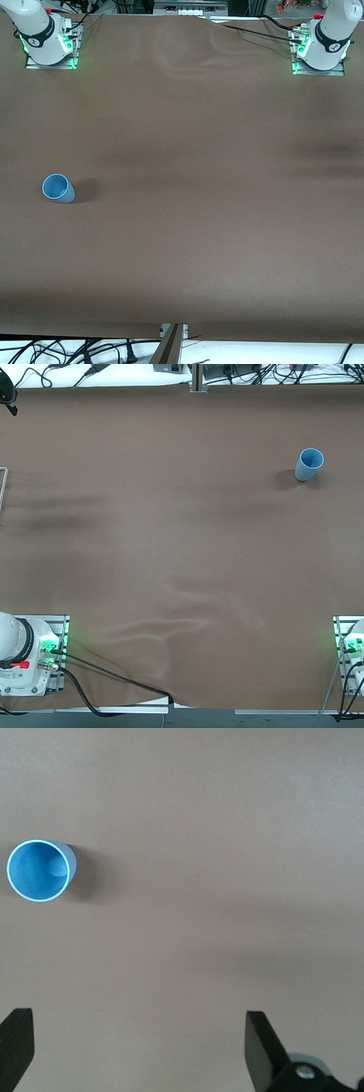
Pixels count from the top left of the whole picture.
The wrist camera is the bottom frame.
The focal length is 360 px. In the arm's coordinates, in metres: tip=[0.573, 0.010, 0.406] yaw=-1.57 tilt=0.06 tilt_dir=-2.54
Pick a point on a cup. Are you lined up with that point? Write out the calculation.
Cup: at (39, 871)
Going straight down, the gripper lands at: (147, 882)
Offset right in the picture ≈ -0.158 m
Offset up in the picture ≈ 0.023 m
Picture right, in the arm's axes = (cos(yaw), sin(yaw)) = (cos(-1.57), sin(-1.57)) = (0.001, -1.000)
Picture up, in the arm's axes = (-sin(yaw), cos(yaw)) = (1.000, 0.001)
Move = offset right · picture right + offset up · picture up = -0.158 · (0.001, -1.000) + 0.023 · (1.000, 0.001) = (0.023, 0.158) m
Target = tip + move = (0.573, 0.010) + (0.023, 0.158) = (0.596, 0.168) m
Length of the move = √(0.023² + 0.158²) = 0.160 m
Lined up (within 0.02 m)? 0.160 ≥ 0.02, so no
